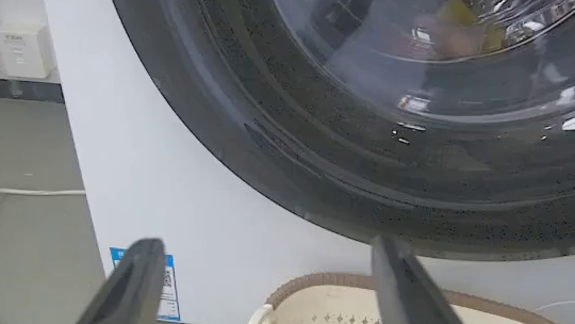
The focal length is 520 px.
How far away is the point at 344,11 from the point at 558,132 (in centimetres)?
18.0

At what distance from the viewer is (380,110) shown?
0.426 m

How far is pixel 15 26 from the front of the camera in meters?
1.013

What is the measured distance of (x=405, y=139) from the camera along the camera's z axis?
40.2 centimetres

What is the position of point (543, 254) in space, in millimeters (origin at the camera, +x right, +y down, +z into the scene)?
(201, 73, 405)

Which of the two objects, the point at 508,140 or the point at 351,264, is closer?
the point at 508,140

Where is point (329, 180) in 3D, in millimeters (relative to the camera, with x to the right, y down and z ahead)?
(33, 16, 411)

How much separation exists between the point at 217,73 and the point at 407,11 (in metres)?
0.149

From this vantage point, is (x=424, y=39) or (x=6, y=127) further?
(x=6, y=127)

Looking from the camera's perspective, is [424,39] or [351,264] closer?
[424,39]

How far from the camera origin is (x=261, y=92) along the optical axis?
15.26 inches

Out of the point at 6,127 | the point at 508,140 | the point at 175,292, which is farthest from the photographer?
the point at 6,127

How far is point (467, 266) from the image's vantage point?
0.494 meters

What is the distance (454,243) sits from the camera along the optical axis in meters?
0.420

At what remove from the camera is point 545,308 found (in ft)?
1.675

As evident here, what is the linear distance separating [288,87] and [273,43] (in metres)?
0.033

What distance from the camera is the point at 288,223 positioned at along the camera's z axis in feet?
1.608

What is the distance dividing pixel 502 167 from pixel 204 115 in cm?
22.5

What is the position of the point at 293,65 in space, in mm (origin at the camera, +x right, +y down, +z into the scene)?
(4, -70, 395)

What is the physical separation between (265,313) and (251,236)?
84mm

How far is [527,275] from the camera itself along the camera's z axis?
1.609 feet

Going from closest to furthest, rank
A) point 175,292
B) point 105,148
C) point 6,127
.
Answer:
1. point 105,148
2. point 175,292
3. point 6,127

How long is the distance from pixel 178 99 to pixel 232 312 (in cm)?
28.0
